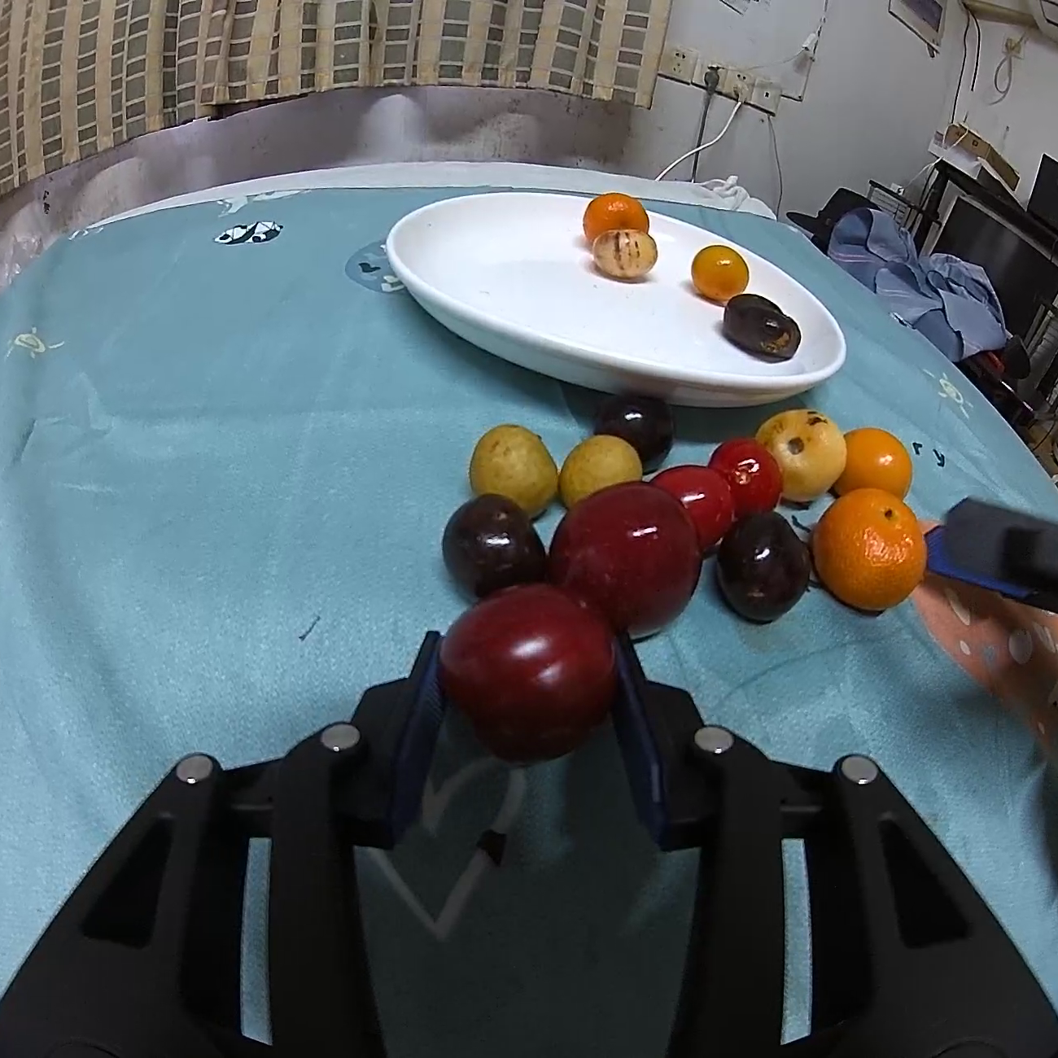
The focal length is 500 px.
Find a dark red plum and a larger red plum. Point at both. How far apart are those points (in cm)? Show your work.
Dark red plum: pixel (530, 672), depth ≈ 9.1 cm
Larger red plum: pixel (625, 570), depth ≈ 11.5 cm
Difference across the image ≈ 2.8 cm
Depth difference = 11.5 - 9.1 = 2.4 cm
Distance = √(difference across the image² + depth difference²) = √(2.8² + 2.4²) = 3.7 cm
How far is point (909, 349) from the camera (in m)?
0.284
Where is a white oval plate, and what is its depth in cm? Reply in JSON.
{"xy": [526, 302], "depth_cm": 24.5}
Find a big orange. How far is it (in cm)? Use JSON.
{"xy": [869, 548], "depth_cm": 13.5}
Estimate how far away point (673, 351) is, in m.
0.228
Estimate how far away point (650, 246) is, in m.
0.264
